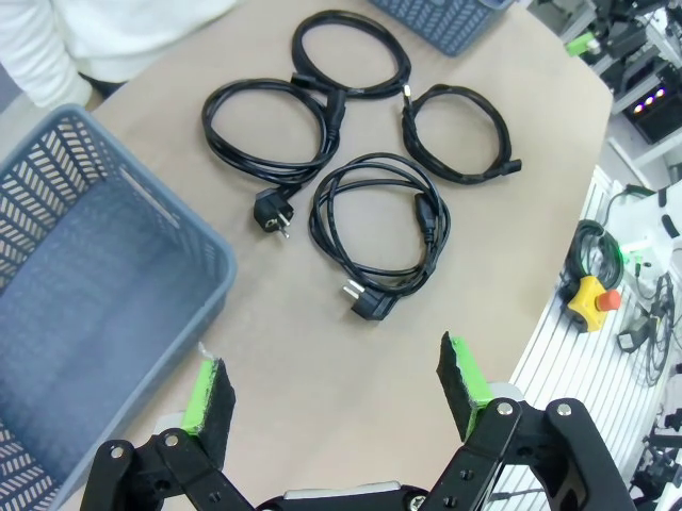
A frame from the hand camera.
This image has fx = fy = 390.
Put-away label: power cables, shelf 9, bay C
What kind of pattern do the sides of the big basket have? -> Its sides have a lattice of small slotted openings.
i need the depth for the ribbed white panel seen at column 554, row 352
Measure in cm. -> 61.7
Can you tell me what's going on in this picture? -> A black gripper with green-lined fingers is poised over a table holding four coiled black cables, with blue-grey plastic baskets nearby and a person in white at the edge.
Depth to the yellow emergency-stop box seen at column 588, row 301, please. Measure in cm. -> 60.1
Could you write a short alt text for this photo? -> Coiled black cables lie on a beige tabletop in front of a robot gripper.
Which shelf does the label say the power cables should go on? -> Shelf 9
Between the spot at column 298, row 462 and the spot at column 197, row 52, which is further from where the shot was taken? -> spot at column 197, row 52
